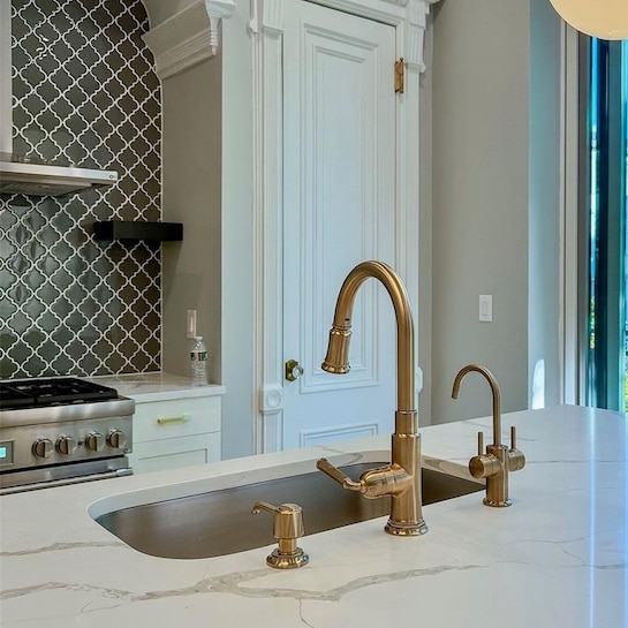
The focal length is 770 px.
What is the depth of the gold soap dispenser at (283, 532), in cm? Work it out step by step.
Opposite edges: (281, 504), (281, 570)
Physical size: about 8.2 cm
Size in the image = 570 - 504 = 66 px
Distance from the camera = focal length * physical size / size in the image = 770 * 8.2 / 66 = 95.7 cm
